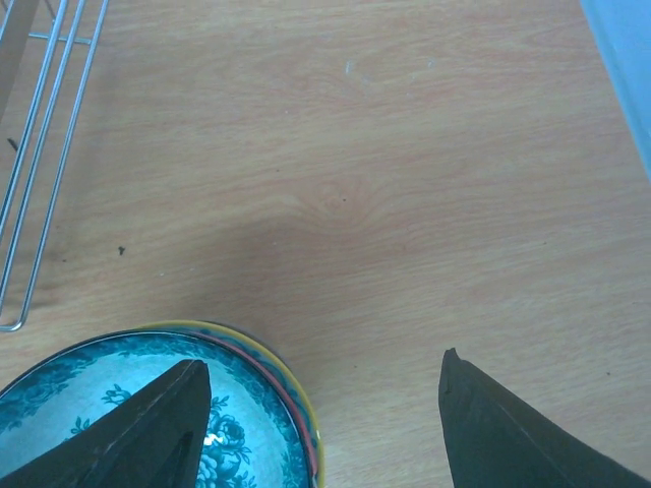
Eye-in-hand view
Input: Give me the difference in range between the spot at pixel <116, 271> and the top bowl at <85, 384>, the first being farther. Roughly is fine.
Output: 5 inches
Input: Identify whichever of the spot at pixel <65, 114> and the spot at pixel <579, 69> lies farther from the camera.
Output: the spot at pixel <579, 69>
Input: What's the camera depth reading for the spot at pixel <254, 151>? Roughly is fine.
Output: 11 inches
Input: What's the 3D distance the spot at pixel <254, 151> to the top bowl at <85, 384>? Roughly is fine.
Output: 7 inches
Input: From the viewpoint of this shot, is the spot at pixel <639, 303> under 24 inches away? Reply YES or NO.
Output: YES
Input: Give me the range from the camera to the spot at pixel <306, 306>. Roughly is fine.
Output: 11 inches
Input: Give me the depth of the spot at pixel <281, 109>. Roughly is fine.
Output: 12 inches
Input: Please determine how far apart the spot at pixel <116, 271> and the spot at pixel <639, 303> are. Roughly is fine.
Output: 14 inches
